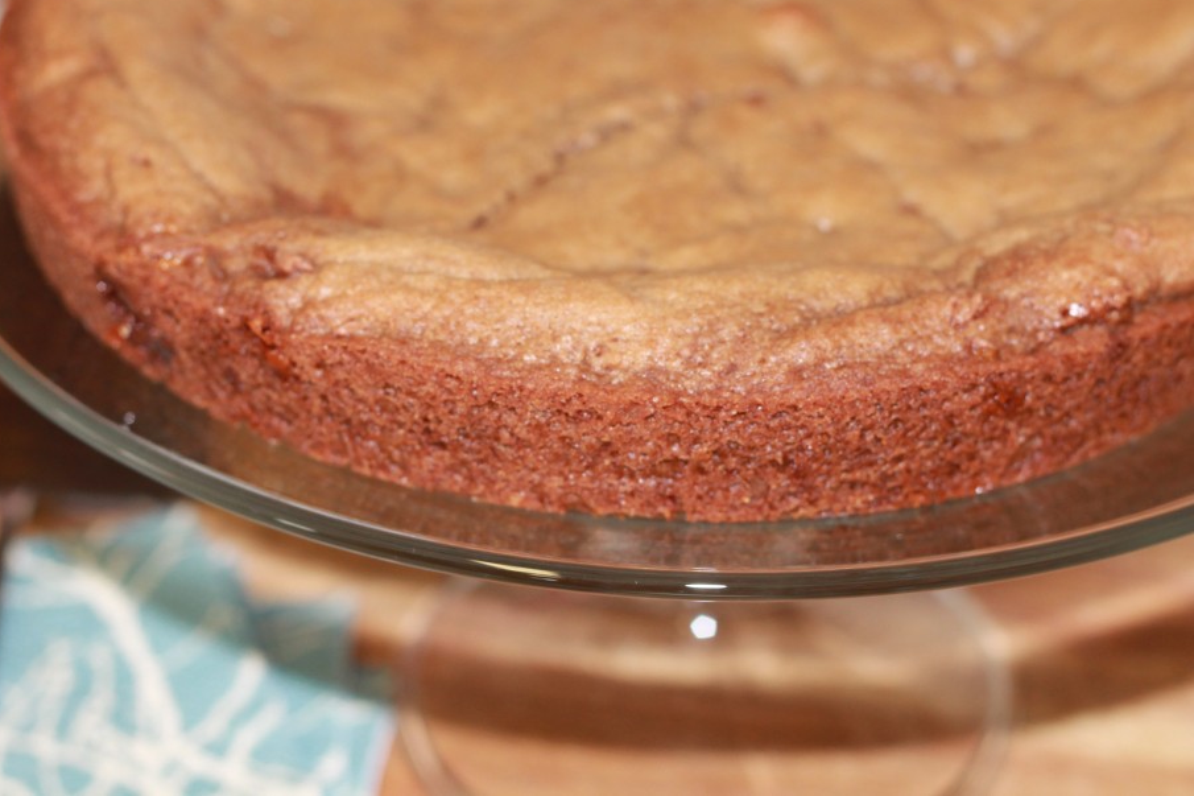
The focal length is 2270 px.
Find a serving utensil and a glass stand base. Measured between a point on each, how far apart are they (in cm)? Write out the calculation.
Serving utensil: pixel (17, 483), depth ≈ 44.7 cm
Glass stand base: pixel (703, 695), depth ≈ 43.3 cm
Gap in the image plane ≈ 13.9 cm
Depth gap = 44.7 − 43.3 = 1.4 cm
Distance = √(gap in the image plane² + depth gap²) = √(13.9² + 1.4²) = 14.0 cm
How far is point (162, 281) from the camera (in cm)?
35.5
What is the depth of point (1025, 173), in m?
0.38
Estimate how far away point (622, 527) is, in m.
0.34
